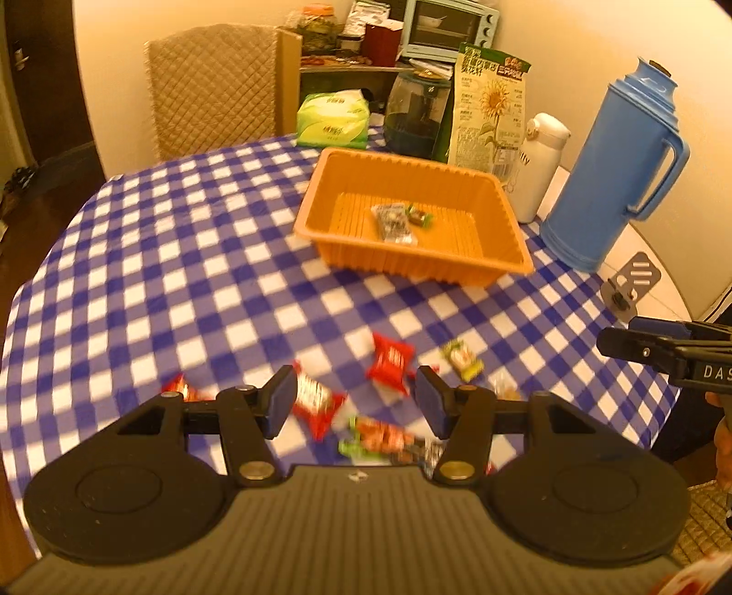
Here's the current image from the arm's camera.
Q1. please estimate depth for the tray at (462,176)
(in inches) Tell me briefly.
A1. About 18.9 inches from the camera.

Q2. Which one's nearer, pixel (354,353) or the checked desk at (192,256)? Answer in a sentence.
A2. The nearer one is pixel (354,353).

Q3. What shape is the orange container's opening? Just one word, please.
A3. Rectangular

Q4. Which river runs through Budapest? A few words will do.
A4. The Danube River

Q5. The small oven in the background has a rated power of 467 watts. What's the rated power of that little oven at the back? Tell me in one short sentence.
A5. Its rated power is 467 watts.

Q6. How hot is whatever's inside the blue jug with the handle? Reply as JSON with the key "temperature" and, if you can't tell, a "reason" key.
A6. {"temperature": null, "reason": "The photo can't show how hot the contents of the jug are."}

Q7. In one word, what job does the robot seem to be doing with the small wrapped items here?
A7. Tidying

